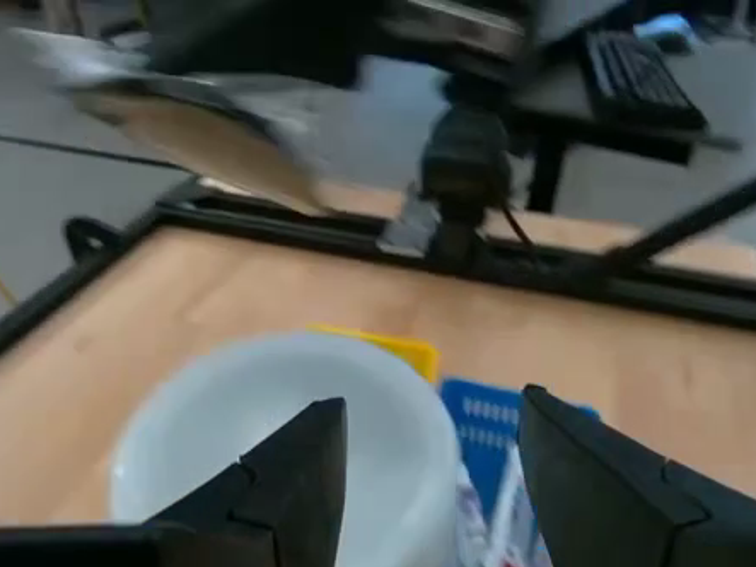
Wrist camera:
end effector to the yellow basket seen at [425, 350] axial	313mm.
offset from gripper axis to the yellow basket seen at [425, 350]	Right by 27mm, then down by 125mm.
